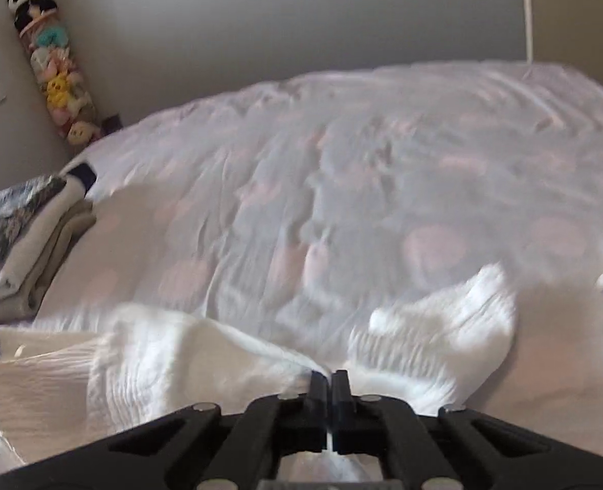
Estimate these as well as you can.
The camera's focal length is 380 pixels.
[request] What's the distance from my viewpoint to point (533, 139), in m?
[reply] 0.55
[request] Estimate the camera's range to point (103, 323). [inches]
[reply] 17
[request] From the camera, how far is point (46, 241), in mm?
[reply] 568
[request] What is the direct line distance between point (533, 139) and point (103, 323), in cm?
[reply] 71
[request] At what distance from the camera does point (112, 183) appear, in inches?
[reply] 32
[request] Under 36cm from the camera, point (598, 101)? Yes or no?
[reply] no
